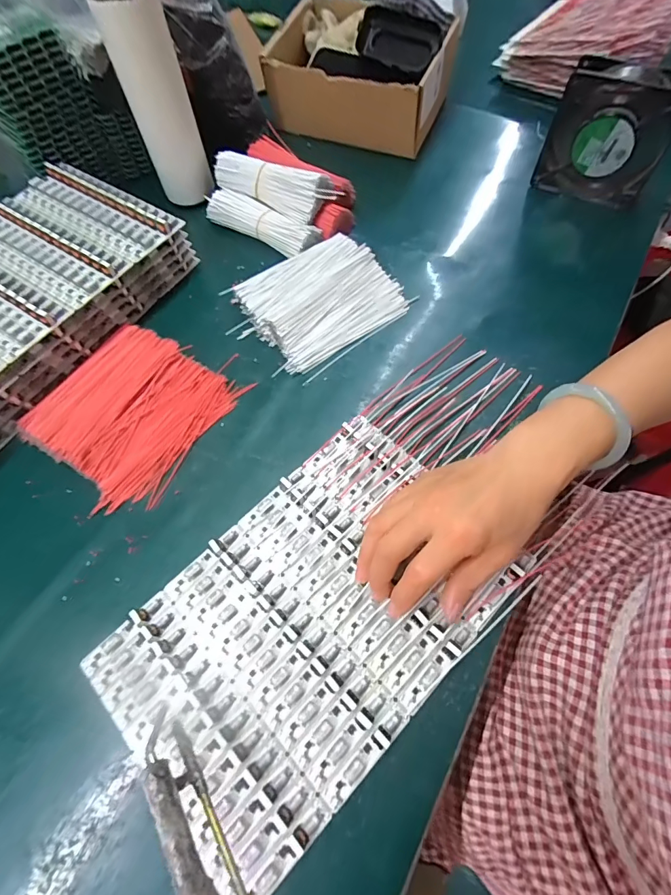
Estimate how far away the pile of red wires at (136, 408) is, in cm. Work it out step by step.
Edges: (92, 513), (231, 382)
Real size: about 18.4 cm
Apparent size = sqrt((231 - 92)^2 + (513 - 382)^2) = 191 px
Focal length: about 420 px
Distance from the camera = focal length * real size / apparent size = 420 * 18.4 / 191 = 40.5 cm
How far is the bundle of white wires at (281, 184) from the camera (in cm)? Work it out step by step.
Edges: (214, 172), (334, 200)
Real size: about 14.6 cm
Apparent size = sqrt((334 - 214)^2 + (200 - 172)^2) = 123 px
Distance from the camera = focal length * real size / apparent size = 420 * 14.6 / 123 = 49.9 cm
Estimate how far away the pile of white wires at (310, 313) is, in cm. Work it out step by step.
Edges: (257, 336), (379, 264)
Real size: about 15.4 cm
Apparent size = sqrt((379 - 257)^2 + (336 - 264)^2) = 142 px
Distance from the camera = focal length * real size / apparent size = 420 * 15.4 / 142 = 45.5 cm
